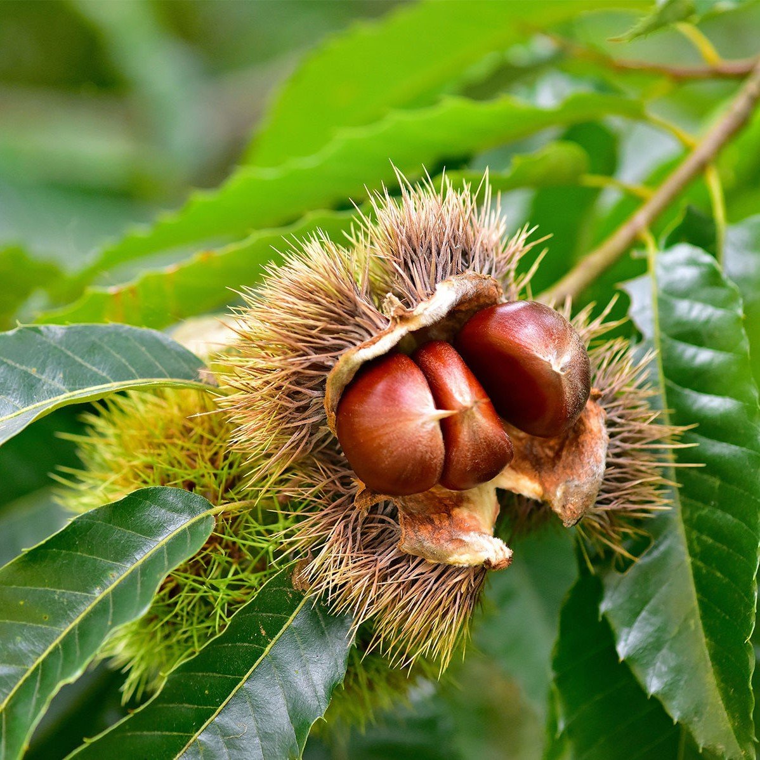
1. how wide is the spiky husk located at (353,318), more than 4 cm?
yes
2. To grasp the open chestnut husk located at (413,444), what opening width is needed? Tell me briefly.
About 6.8 cm across.
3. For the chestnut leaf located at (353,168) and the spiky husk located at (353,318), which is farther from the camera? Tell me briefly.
The chestnut leaf sits farther back.
